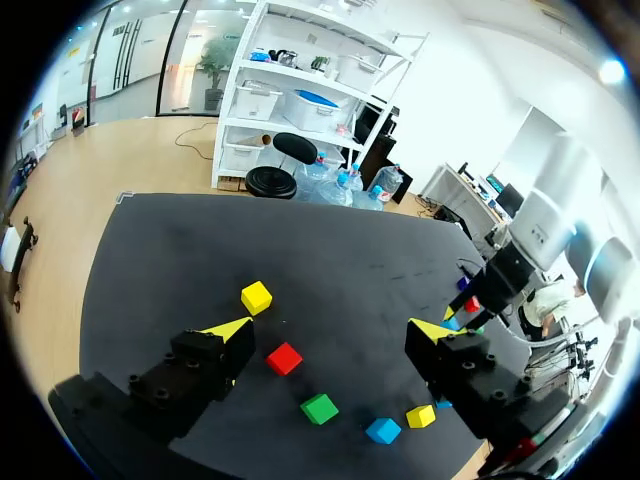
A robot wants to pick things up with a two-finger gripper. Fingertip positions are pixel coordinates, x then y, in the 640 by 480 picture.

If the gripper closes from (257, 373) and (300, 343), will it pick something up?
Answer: Yes

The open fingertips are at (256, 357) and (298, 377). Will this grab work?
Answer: Yes

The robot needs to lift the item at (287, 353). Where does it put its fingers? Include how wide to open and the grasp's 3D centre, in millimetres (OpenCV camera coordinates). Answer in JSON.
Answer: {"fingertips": [[267, 346], [296, 375]], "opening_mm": 52, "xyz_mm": [-60, 147, 230]}

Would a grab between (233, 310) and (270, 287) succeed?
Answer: Yes

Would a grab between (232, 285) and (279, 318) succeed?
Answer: Yes

